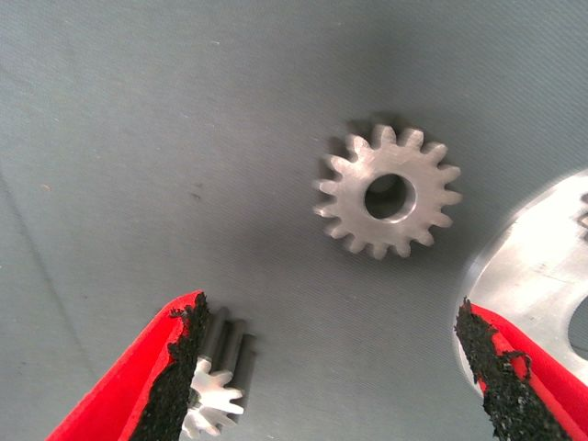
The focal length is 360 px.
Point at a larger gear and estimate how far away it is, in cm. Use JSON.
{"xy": [401, 158], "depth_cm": 10.4}
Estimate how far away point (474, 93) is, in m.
0.118
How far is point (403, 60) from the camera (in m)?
0.114
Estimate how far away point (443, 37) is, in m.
0.111
